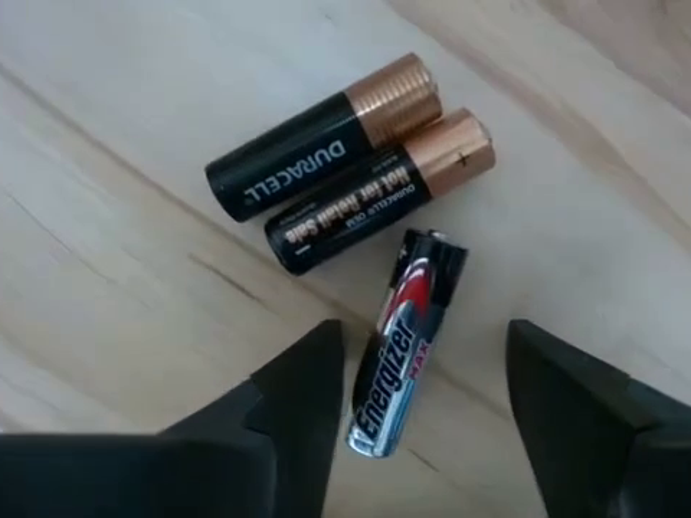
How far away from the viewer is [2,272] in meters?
0.11

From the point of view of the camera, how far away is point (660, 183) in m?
0.10

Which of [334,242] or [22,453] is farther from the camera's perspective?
[334,242]

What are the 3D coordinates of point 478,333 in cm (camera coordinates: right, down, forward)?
(3.0, 1.7, 10.3)

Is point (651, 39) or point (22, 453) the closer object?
point (22, 453)

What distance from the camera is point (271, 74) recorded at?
0.323 feet

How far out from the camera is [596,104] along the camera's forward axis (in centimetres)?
9.5

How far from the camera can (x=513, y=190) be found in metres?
0.10

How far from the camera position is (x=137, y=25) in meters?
0.10

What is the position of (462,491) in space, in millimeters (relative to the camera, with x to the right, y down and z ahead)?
(28, 56, 109)

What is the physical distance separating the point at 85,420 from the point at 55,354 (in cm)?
1.7

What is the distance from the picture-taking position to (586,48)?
9.3 cm

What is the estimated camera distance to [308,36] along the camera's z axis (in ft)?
0.32

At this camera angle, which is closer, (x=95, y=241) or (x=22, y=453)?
(x=22, y=453)

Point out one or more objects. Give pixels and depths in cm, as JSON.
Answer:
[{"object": "silver-and-black battery", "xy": [400, 353], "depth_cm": 9.5}]

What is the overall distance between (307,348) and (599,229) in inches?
2.68

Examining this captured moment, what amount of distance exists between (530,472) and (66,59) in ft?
0.45

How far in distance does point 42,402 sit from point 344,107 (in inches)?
3.80
